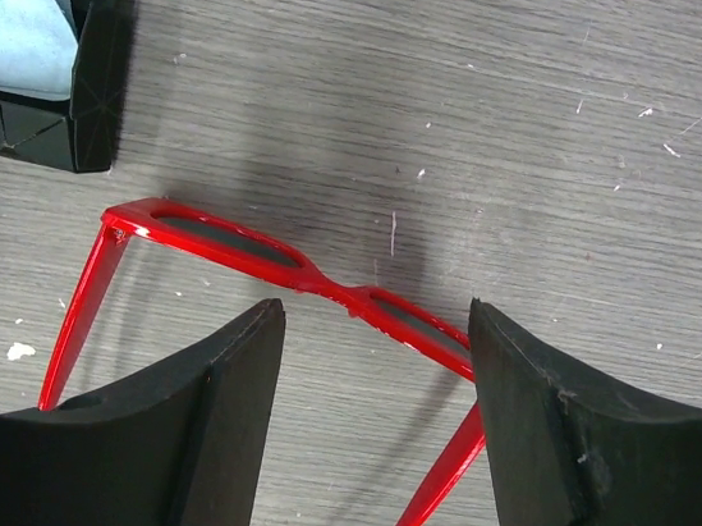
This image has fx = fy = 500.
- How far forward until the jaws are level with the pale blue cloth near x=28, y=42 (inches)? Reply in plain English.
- Roughly 2.6 inches ahead of the tips.
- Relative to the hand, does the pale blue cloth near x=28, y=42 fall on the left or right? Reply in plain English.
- I'd say left.
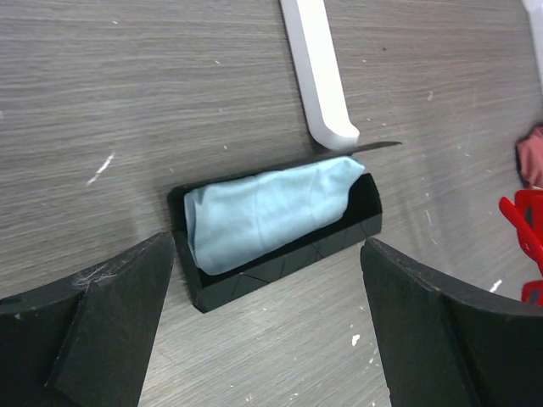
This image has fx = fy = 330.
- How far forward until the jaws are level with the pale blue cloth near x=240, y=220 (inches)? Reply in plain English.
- Roughly 2.2 inches ahead of the tips.
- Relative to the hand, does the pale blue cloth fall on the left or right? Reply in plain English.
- I'd say left.
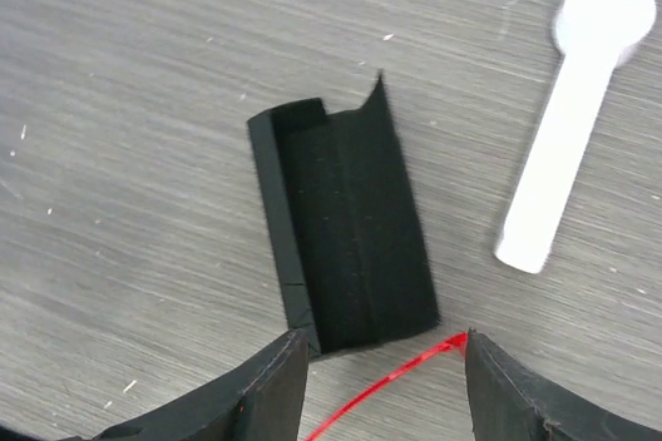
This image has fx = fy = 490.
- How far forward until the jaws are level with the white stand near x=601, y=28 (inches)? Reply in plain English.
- Roughly 9.6 inches ahead of the tips.
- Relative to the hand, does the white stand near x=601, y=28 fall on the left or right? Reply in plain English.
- I'd say right.
